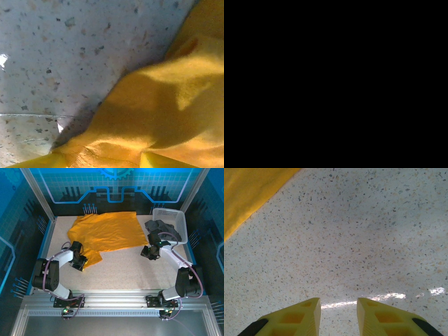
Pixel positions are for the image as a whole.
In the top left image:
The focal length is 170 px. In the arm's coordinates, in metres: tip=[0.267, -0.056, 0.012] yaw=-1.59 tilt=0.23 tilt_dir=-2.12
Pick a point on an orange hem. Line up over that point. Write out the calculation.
Orange hem: pixel (108, 157)
Spot straight below the gripper: (102, 160)
Gap right in the image: about 0.004 m
Gap up in the image: about 0.001 m
Image right, in the arm's axes = (cos(yaw), sin(yaw)) = (cos(-1.59), sin(-1.59)) = (-0.019, -1.000)
Image up, in the arm's axes = (-sin(yaw), cos(yaw)) = (1.000, -0.019)
Move = gap right * image right + gap up * image up = 0.004 * (-0.019, -1.000) + 0.001 * (1.000, -0.019) = (0.001, -0.004) m
Target = tip + move = (0.267, -0.056) + (0.001, -0.004) = (0.268, -0.060) m
Length of the move = sqrt(0.001^2 + (-0.004)^2) = 0.004 m
Already lined up (within 0.02 m)? 0.004 < 0.02, so yes
